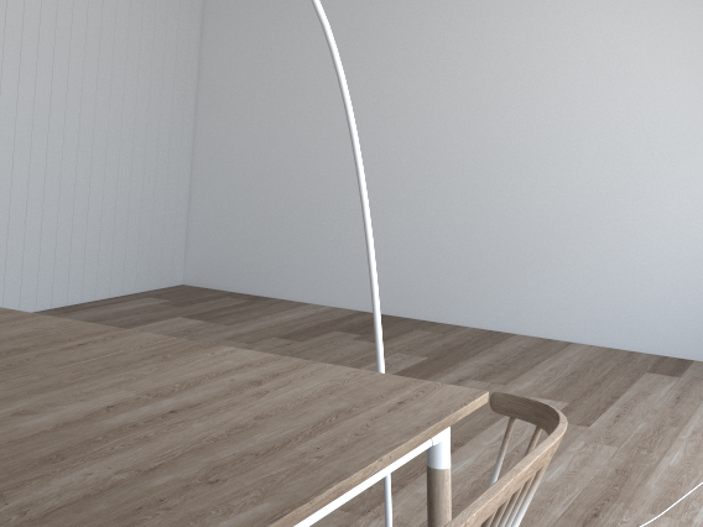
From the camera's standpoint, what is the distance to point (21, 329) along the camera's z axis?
315 cm

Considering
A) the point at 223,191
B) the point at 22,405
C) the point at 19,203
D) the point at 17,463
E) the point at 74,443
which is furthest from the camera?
the point at 223,191

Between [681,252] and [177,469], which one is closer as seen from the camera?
[177,469]

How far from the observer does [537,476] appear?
2.23 metres

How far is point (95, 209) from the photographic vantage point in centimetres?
777

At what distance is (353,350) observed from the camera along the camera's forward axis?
22.3 ft

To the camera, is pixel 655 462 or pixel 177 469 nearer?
pixel 177 469

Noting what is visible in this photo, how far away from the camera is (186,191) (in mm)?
8742

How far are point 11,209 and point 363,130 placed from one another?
8.40 feet

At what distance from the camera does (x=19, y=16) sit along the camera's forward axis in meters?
6.81

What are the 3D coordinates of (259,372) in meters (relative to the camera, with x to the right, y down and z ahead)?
(-0.23, 0.27, 2.82)

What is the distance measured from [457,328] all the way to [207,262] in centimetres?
218

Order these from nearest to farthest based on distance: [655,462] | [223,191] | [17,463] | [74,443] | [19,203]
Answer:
[17,463] < [74,443] < [655,462] < [19,203] < [223,191]

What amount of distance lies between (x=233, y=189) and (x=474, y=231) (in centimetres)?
202

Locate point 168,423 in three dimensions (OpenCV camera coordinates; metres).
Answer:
(-0.37, 0.33, 2.33)

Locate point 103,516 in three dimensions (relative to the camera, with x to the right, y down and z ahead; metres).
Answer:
(-0.39, 0.39, 1.80)

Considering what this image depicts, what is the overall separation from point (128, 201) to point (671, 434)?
4385 mm

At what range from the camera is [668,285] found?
7.22 meters

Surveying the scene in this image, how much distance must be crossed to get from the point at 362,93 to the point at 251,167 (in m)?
1.10

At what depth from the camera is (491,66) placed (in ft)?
24.9

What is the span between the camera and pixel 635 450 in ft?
16.6

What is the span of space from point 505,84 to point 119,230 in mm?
2984

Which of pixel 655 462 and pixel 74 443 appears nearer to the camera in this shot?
pixel 74 443
